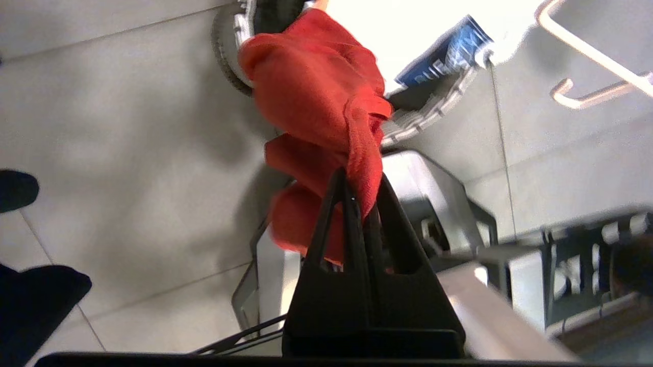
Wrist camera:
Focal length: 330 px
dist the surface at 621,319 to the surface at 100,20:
186 cm
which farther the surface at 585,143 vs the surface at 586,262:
the surface at 585,143
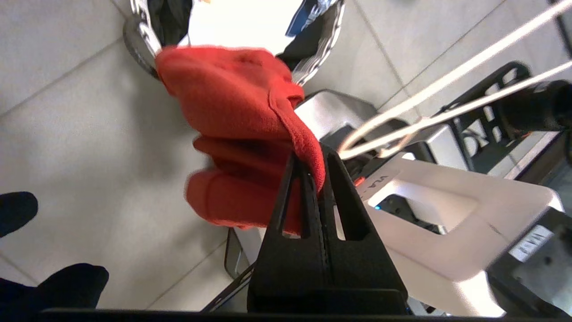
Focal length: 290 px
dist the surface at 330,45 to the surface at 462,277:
46 cm
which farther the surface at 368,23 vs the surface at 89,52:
the surface at 368,23
